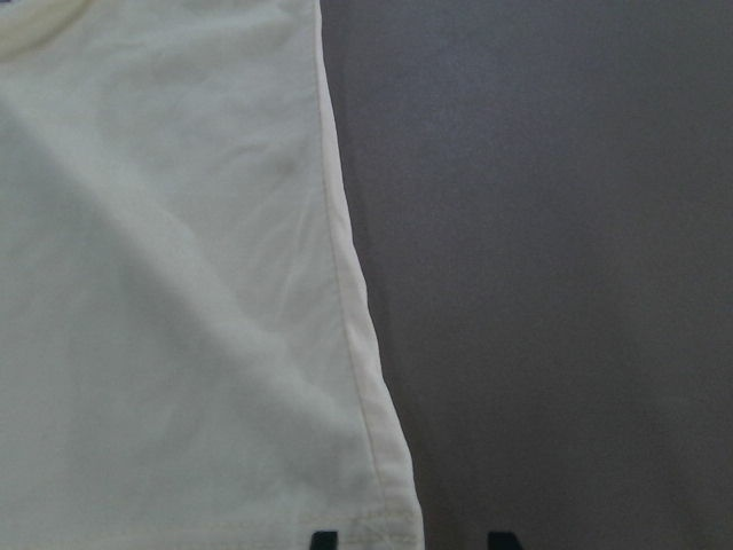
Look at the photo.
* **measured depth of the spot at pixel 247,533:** 15.6 cm
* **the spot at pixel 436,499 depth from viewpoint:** 16.4 cm
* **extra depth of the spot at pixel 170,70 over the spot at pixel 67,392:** 4.8 cm
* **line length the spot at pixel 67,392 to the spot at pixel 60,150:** 9.4 cm
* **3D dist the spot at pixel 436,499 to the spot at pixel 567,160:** 13.6 cm
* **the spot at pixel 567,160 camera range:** 20.9 cm
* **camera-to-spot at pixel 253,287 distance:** 18.5 cm
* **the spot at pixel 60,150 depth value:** 20.3 cm
